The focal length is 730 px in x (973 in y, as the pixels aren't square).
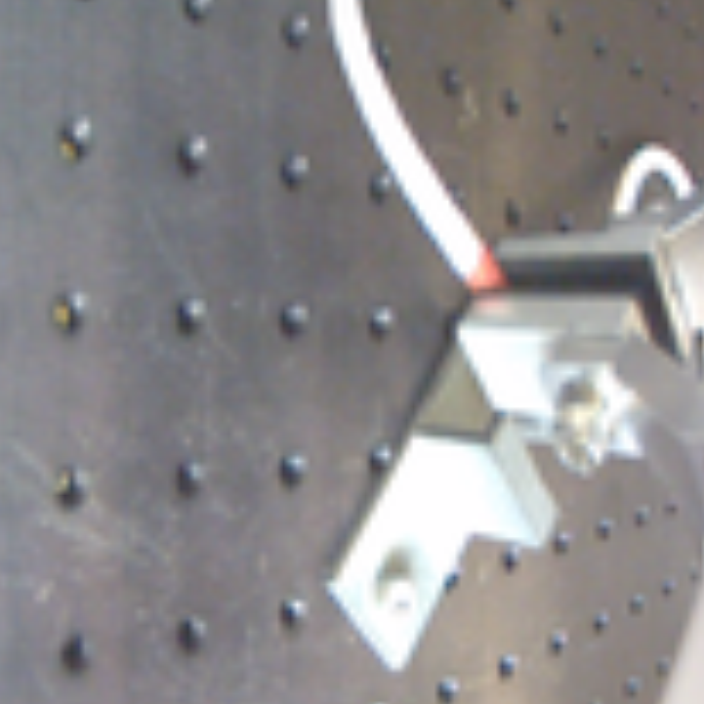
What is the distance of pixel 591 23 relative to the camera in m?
0.233

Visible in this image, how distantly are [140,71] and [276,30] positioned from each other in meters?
0.034

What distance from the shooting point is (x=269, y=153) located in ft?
0.515

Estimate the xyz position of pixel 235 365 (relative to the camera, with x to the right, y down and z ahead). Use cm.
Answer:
(-2.5, 0.2, 15.2)

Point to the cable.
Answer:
(406, 140)

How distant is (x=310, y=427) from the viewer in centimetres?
16.4

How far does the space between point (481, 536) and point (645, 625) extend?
104mm

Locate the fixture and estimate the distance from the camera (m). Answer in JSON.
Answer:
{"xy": [461, 516], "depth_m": 0.182}

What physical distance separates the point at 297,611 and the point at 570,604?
4.16 inches

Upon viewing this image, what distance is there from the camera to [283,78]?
159 millimetres

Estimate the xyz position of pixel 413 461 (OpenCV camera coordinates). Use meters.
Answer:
(0.015, 0.020, 0.178)

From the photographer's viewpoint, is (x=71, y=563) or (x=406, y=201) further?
(x=406, y=201)

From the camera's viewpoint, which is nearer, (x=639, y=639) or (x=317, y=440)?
(x=317, y=440)

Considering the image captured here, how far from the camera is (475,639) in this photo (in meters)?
0.198

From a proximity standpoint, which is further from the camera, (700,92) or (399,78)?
(700,92)

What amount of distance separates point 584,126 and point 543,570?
10.9cm

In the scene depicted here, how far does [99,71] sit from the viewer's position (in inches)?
5.24

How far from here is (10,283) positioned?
4.87 inches

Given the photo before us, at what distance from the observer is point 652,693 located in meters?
0.262
